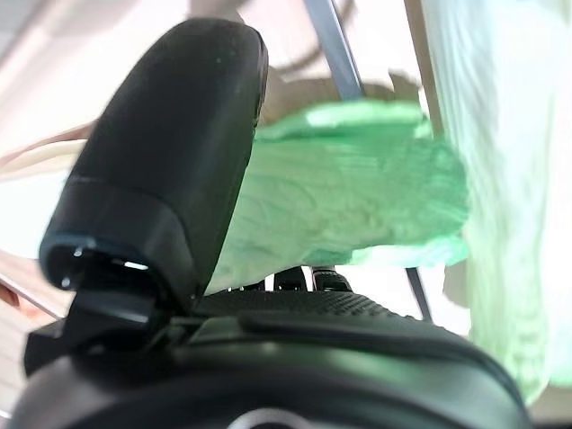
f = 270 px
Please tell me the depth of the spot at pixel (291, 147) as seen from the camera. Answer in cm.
14.1 centimeters.

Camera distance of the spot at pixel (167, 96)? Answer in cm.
5.7 centimeters.

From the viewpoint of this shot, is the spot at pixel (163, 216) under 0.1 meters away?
Yes.

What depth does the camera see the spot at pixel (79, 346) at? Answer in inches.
1.8 inches.

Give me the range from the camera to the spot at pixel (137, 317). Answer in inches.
1.9 inches.

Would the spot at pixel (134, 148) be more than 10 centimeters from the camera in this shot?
No.

